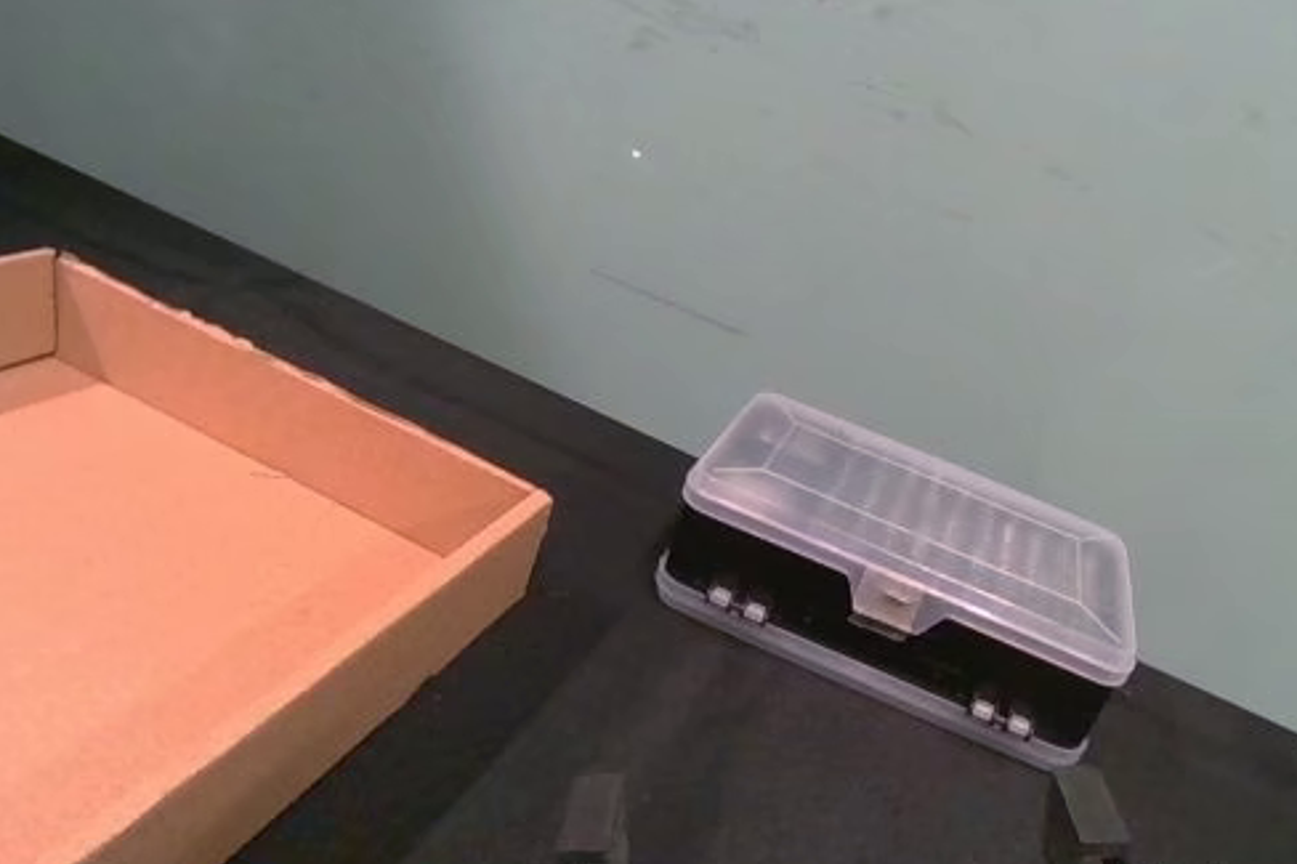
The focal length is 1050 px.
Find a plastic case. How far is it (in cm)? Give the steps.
Pixel: (894, 570)
Endpoints: (687, 486), (1130, 672)
Size in the image = sqrt((1130 - 687)^2 + (672 - 486)^2) = 480 px
Physical size: about 14.9 cm
Distance from the camera = focal length * physical size / size in the image = 1050 * 14.9 / 480 = 32.6 cm
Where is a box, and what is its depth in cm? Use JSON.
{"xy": [190, 562], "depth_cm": 30.1}
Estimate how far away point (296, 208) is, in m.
0.809
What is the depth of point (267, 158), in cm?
80.1
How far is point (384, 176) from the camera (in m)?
0.770
